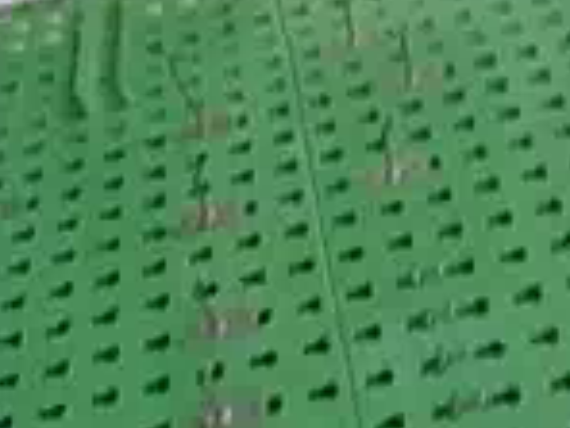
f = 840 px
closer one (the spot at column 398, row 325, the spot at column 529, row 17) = The spot at column 398, row 325
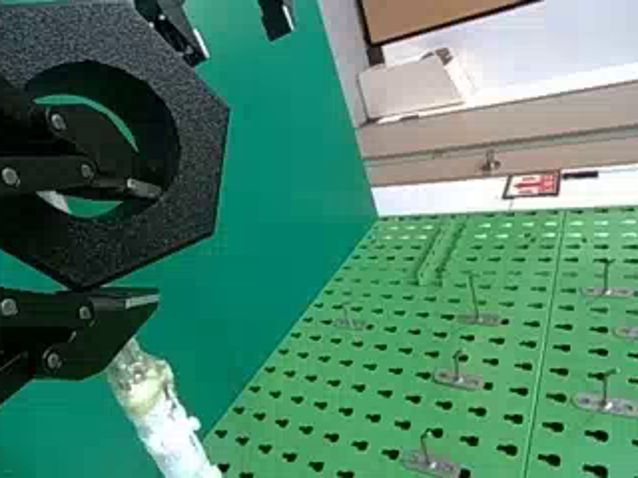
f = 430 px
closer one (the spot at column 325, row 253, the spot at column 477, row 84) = The spot at column 325, row 253
